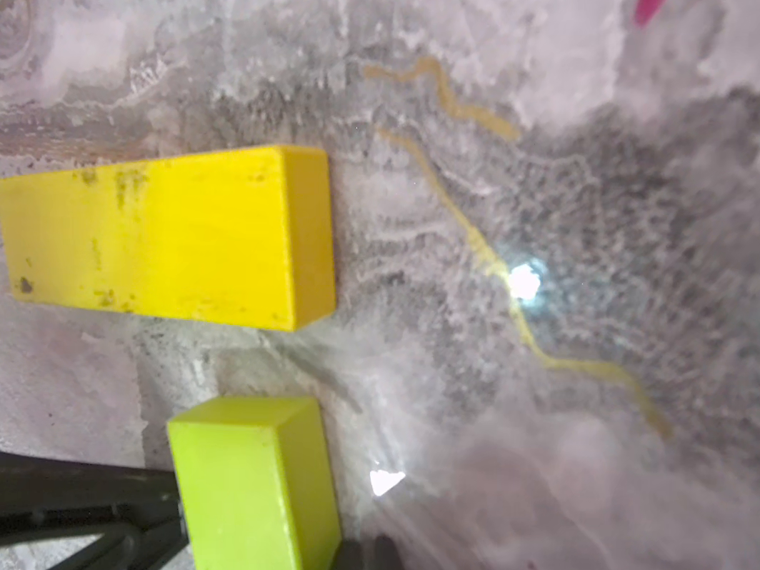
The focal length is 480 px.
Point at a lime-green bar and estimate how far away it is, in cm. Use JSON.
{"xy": [253, 467], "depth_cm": 9.0}
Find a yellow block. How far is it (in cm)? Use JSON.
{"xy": [191, 238], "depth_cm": 8.8}
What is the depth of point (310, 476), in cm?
9.3
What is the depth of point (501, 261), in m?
0.076
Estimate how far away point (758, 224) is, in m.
0.060
